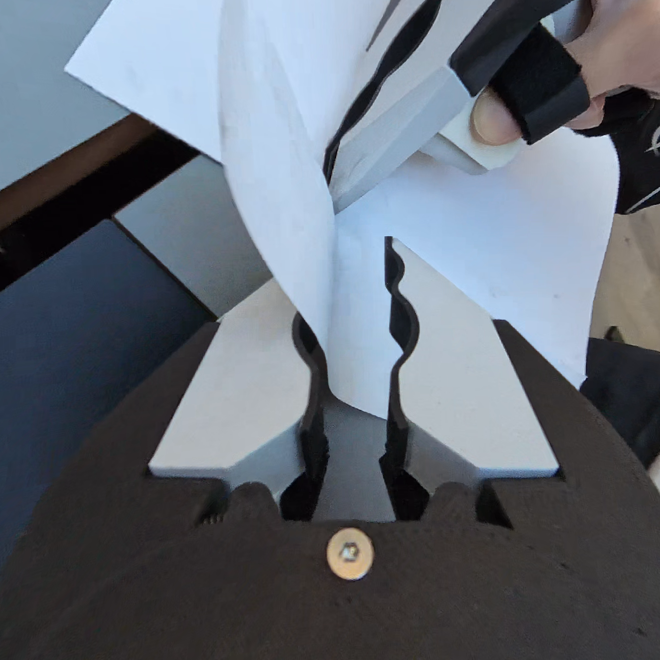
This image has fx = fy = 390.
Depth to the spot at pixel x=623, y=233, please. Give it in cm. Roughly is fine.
184cm
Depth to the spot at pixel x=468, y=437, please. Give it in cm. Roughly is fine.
7cm
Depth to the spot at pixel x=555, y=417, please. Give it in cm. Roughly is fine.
7cm
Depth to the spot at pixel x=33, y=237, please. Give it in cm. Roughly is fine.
12cm
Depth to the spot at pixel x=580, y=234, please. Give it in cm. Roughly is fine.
23cm
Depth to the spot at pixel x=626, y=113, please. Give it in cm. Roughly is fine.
15cm
